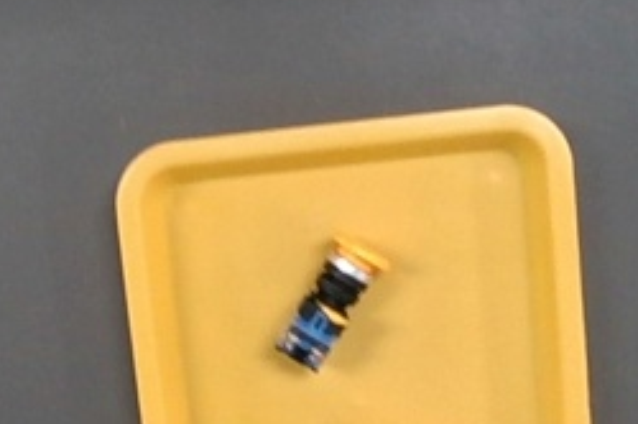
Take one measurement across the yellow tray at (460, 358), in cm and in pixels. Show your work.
True size ≈ 26.5 cm
Opposite edges: (143, 420), (585, 376)
Size in pixels = sqrt((585 - 143)^2 + (420 - 376)^2) = 444 px
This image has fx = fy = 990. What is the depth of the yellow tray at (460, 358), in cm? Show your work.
Distance = focal length * true size / size in pixels = 990 * 26.5 / 444 = 59.1 cm
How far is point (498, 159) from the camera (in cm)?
59.0
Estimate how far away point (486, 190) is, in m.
0.593
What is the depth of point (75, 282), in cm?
62.5
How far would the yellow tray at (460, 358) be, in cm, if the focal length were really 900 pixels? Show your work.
Distance = focal length * true size / size in pixels = 900 * 26.5 / 444 = 53.7 cm
